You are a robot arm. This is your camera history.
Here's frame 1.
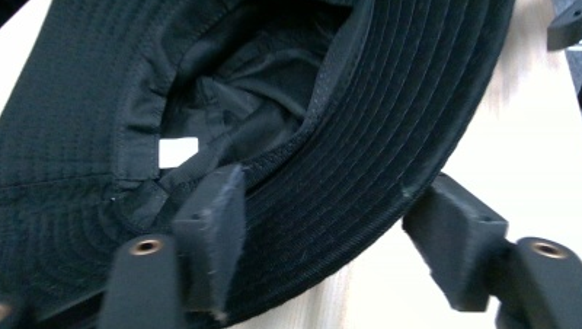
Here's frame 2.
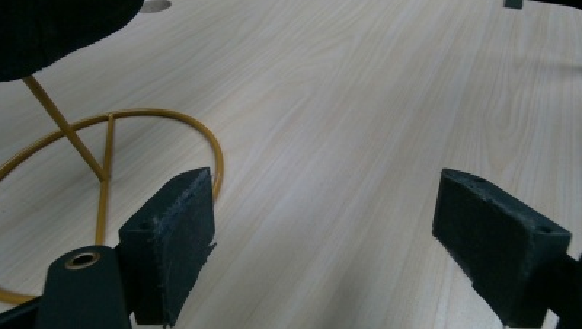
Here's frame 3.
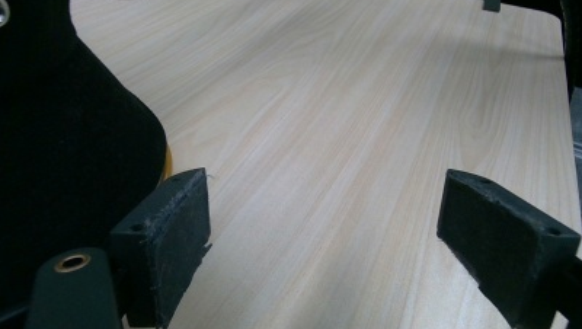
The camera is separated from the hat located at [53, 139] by 121 millimeters.
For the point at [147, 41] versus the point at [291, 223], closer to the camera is the point at [291, 223].
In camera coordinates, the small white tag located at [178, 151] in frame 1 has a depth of 239 millimeters.
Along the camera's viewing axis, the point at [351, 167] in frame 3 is 223 millimeters out.
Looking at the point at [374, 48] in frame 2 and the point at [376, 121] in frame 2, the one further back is the point at [374, 48] in frame 2.
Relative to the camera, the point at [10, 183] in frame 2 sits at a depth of 226 millimeters.
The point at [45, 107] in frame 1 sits 213 millimeters from the camera.
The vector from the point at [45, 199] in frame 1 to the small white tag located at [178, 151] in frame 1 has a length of 87 millimeters.
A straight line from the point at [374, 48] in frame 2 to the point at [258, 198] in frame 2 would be 229 millimeters long.
